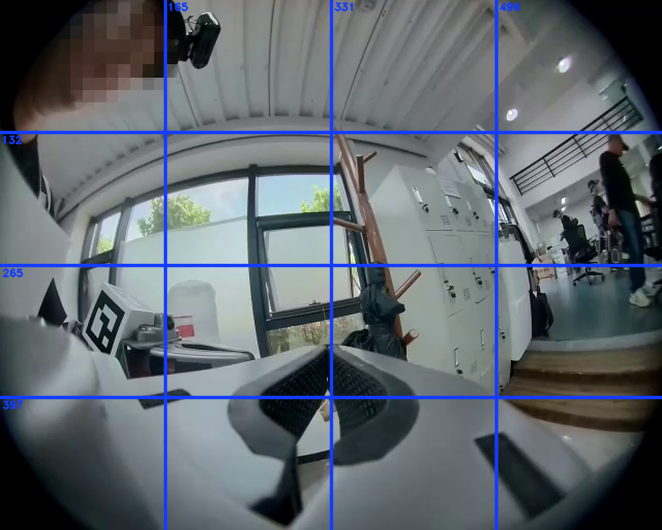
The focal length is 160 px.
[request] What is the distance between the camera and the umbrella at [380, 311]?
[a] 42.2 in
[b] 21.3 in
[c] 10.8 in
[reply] [c] 10.8 in
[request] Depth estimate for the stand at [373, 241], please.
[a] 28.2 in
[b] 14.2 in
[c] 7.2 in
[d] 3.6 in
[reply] [b] 14.2 in
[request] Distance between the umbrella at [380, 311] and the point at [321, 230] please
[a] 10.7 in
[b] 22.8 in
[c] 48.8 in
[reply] [c] 48.8 in
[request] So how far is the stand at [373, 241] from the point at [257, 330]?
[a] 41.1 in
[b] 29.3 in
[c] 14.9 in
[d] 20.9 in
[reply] [a] 41.1 in
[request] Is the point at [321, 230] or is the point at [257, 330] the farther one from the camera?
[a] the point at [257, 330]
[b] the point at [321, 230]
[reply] [b] the point at [321, 230]
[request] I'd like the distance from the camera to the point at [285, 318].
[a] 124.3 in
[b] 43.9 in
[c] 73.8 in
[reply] [b] 43.9 in
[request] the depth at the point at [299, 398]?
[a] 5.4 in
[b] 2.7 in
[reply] [b] 2.7 in
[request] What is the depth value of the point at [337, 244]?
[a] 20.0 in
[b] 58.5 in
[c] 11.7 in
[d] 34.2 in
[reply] [b] 58.5 in
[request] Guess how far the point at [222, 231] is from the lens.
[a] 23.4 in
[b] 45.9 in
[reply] [b] 45.9 in
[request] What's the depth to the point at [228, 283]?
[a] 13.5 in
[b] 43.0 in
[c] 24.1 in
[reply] [b] 43.0 in
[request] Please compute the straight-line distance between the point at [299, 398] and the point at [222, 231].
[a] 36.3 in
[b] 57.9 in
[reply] [b] 57.9 in
